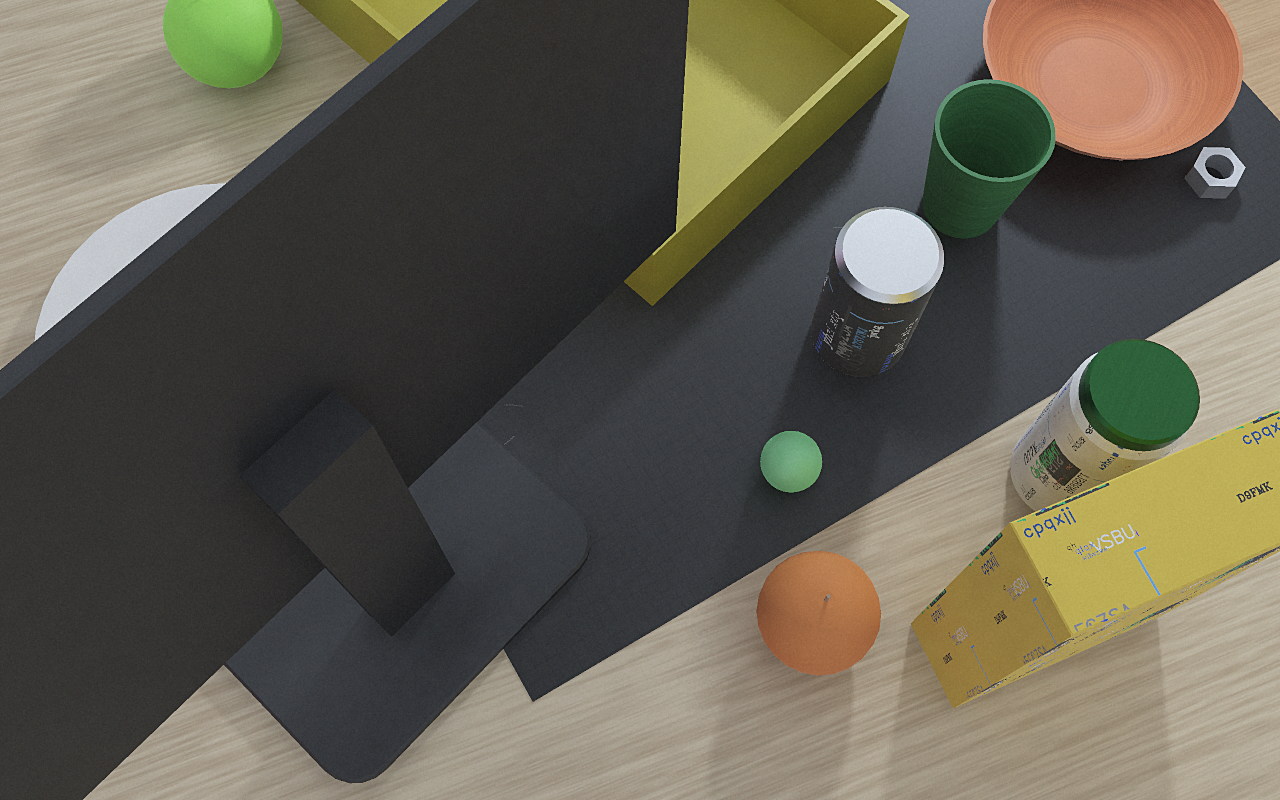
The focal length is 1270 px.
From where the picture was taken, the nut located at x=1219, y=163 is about 36.3 in away.
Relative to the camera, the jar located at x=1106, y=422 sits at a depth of 27.4 in.
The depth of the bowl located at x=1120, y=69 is 37.6 in.
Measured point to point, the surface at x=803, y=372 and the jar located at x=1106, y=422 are 8.9 in apart.
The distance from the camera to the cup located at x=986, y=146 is 35.1 in.
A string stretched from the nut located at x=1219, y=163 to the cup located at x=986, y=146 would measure 7.1 in.
